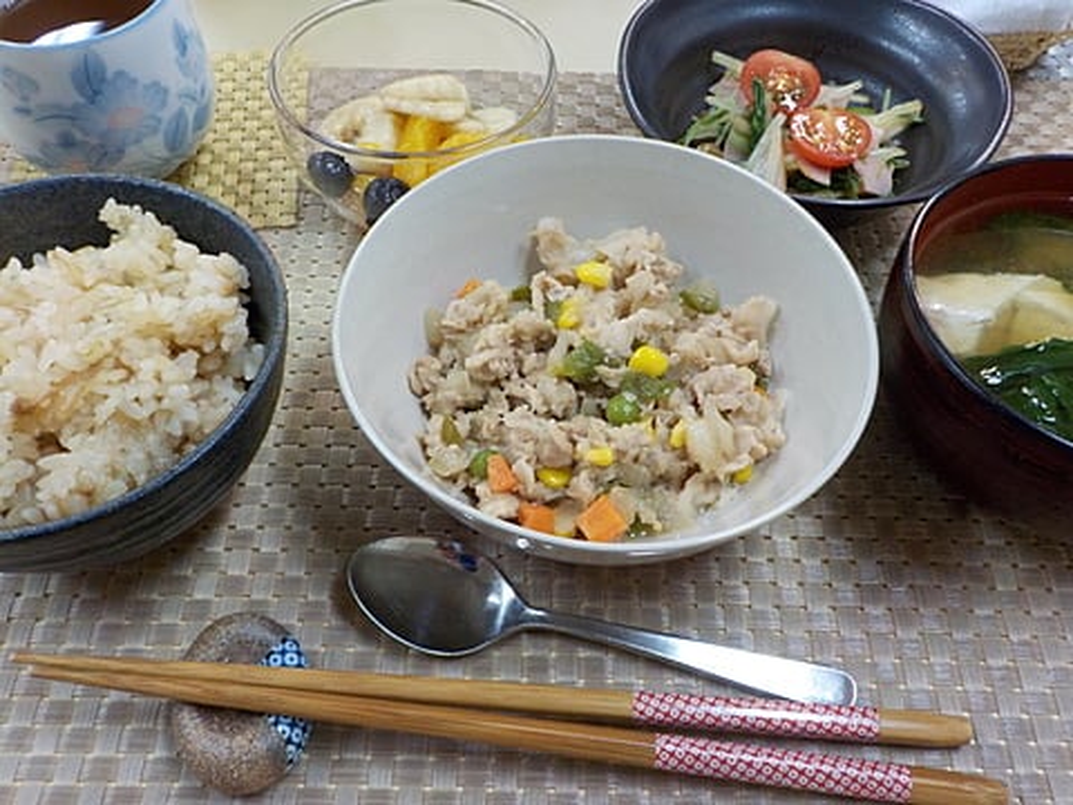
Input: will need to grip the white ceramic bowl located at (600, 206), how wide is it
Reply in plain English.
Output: About 0.143 m across.
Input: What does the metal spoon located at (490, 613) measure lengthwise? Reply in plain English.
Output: About 0.129 m, I think.
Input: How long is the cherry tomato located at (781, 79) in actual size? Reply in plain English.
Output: It measures roughly 0.026 m.
